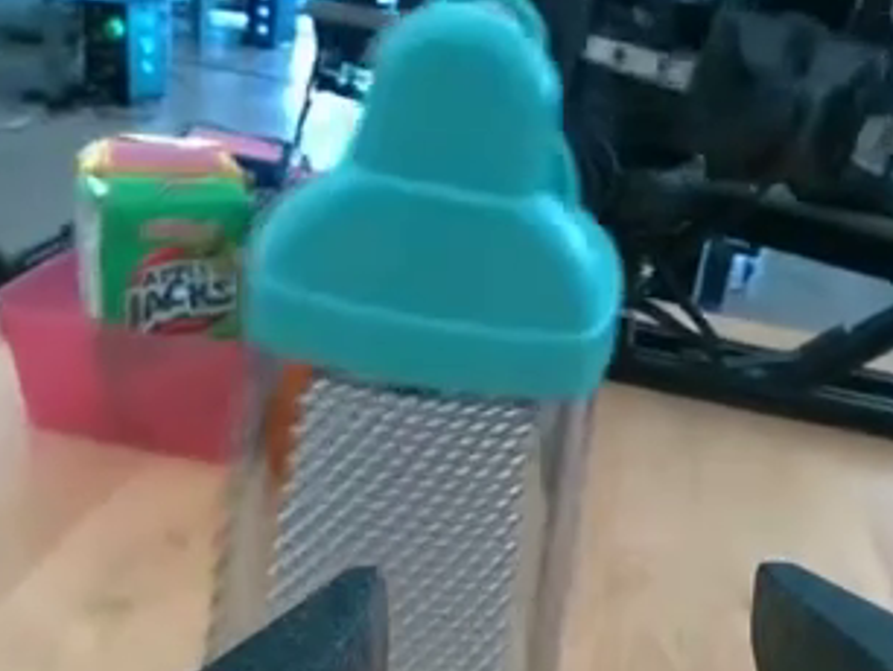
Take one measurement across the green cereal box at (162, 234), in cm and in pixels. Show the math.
Real size ~ 9.6 cm
Edge pixels: (158, 330), (168, 138)
Apparent size = sqrt((168 - 158)**2 + (330 - 138)**2) = 192 px
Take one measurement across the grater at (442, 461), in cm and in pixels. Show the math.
Real size ~ 7.7 cm
Edge pixels: (240, 436), (579, 479)
Apparent size = sqrt((579 - 240)**2 + (479 - 436)**2) = 342 px
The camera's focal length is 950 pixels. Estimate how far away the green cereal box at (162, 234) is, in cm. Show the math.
Distance = focal length * real size / apparent size = 950 * 9.6 / 192 = 47.5 cm
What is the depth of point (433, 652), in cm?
22.1
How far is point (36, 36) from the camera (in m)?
4.040
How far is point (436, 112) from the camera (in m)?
0.167
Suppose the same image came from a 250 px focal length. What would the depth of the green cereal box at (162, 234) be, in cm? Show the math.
Distance = focal length * real size / apparent size = 250 * 9.6 / 192 = 12.5 cm
